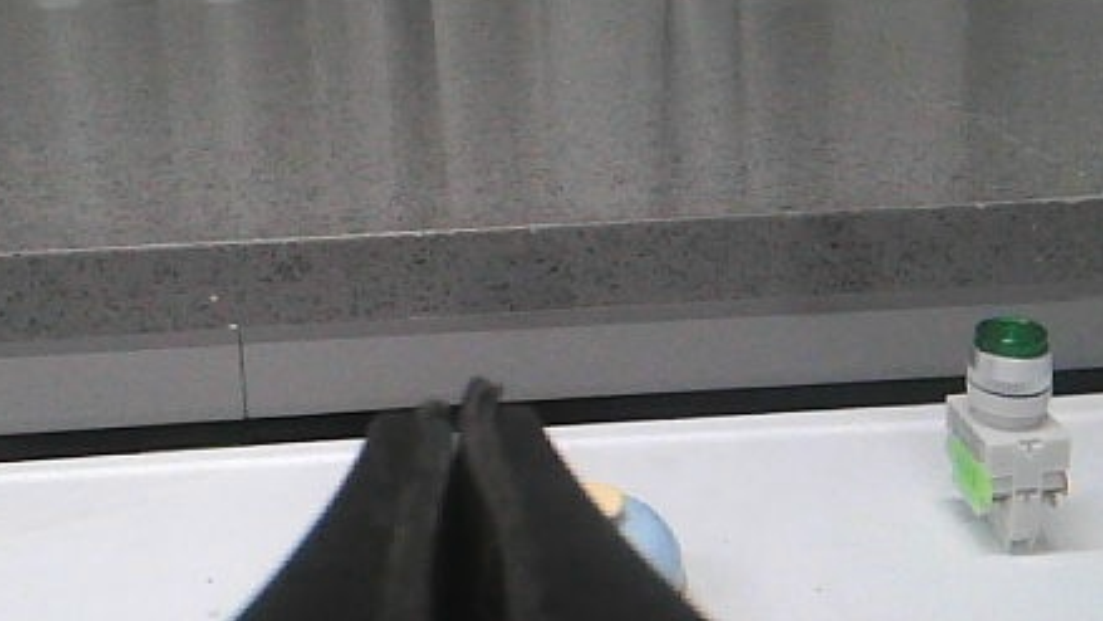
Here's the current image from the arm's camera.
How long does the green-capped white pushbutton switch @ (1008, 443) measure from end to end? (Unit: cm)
About 8.5 cm

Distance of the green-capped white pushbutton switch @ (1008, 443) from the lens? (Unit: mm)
About 434 mm

